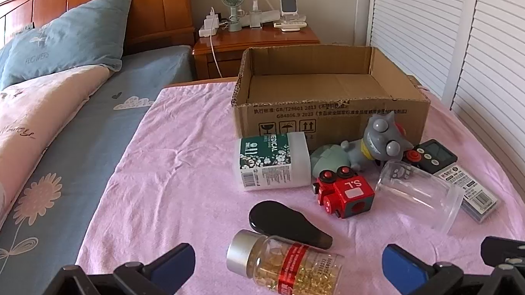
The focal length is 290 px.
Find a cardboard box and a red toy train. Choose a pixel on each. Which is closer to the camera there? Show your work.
Cardboard box: at (319, 90), depth: about 48.1 cm
Red toy train: at (344, 193), depth: about 28.5 cm
Compare the depths: 28.5 < 48.1
Closer to the camera: red toy train
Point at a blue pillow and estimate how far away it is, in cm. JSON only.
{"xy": [88, 35], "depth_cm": 77.5}
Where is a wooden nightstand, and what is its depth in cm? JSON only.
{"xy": [229, 45], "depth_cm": 95.1}
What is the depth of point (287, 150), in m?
0.313
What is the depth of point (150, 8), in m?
0.950
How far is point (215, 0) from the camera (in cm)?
112.0
